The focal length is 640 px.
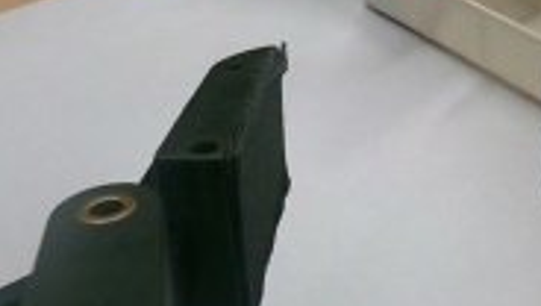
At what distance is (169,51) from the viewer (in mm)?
434

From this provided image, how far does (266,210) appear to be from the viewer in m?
0.096

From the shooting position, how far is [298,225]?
1.083 feet

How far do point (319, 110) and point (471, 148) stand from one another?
9.8 centimetres

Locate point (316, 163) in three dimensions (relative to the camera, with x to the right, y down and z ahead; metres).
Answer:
(0.027, 0.006, 0.364)

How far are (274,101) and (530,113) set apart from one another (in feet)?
1.163

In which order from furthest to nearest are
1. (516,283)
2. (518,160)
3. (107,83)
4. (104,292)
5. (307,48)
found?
(307,48)
(107,83)
(518,160)
(516,283)
(104,292)

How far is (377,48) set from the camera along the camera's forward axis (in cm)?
45.7

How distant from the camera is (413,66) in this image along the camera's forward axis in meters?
0.444

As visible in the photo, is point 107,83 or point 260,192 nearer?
point 260,192

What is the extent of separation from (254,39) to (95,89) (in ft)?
0.375

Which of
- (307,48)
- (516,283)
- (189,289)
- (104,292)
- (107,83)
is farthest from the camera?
(307,48)

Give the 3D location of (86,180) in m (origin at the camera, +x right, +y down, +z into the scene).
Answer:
(-0.091, 0.014, 0.344)

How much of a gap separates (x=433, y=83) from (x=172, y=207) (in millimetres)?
372

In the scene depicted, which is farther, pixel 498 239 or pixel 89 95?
pixel 89 95

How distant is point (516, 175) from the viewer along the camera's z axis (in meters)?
0.366

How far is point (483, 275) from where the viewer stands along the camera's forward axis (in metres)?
0.311

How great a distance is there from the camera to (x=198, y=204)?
83 mm

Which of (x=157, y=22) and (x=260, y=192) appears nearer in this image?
(x=260, y=192)

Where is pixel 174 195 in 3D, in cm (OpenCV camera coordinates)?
(-1.1, 0.5, 8.3)

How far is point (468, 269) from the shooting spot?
314mm

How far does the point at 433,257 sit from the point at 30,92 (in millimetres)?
247
